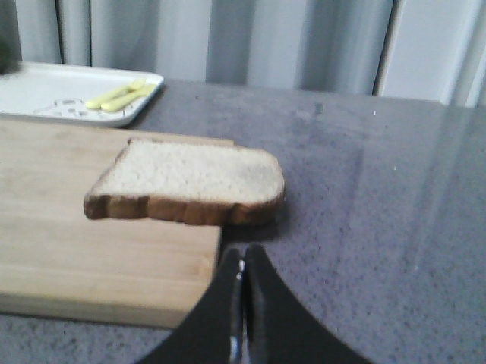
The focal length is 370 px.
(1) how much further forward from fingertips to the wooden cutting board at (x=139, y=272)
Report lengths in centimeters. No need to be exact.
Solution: 8
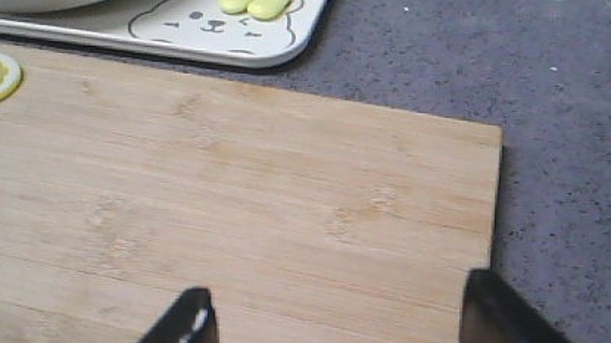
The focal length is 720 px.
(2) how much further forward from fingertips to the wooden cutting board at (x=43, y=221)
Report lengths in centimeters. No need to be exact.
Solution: 20
